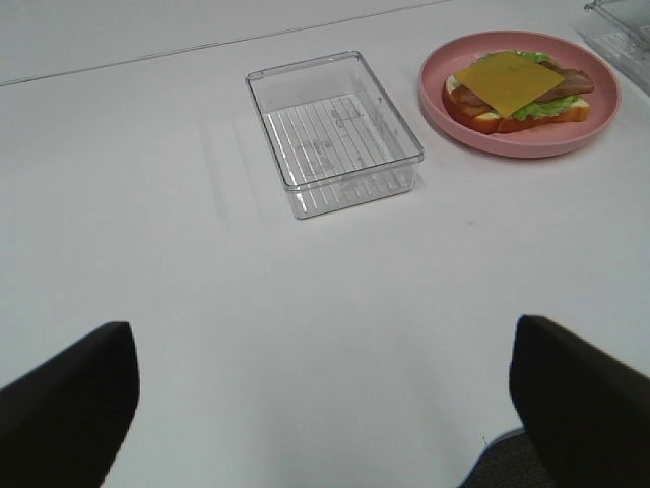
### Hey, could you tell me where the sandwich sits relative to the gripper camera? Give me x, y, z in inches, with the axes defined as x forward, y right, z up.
(21.0, 7.9, 5.4)

